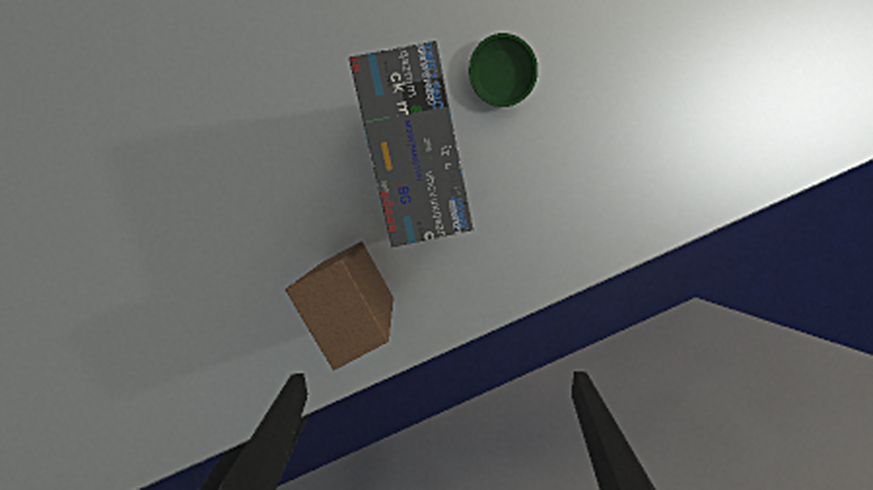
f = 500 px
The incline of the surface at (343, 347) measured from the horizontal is 0°.
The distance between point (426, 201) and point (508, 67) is 194 mm.
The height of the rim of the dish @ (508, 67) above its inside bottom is 12 mm.
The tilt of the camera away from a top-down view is 6°.
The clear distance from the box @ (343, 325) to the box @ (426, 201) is 29 mm.
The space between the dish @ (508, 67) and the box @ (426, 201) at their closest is 37 mm.
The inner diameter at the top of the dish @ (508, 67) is 51 mm.
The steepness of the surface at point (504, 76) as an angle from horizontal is 0°.
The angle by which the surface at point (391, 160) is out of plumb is 90°.
